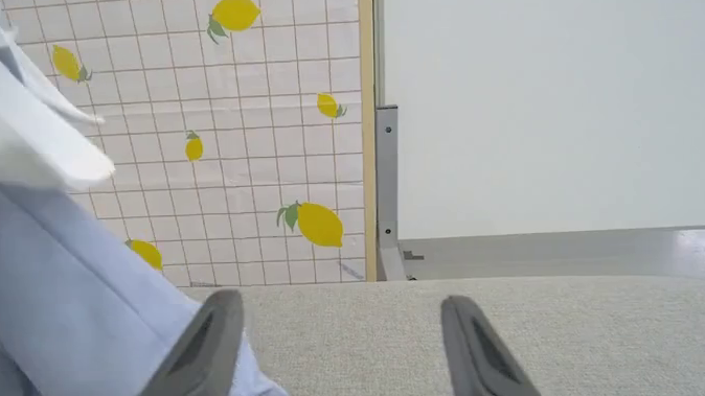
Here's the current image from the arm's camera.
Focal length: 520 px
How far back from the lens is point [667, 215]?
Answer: 46.1 in
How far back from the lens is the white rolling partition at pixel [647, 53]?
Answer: 41.1 in
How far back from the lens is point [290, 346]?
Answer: 13.6 in
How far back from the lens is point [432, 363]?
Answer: 12.8 in
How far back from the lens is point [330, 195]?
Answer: 36.7 in
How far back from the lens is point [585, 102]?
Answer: 42.4 in
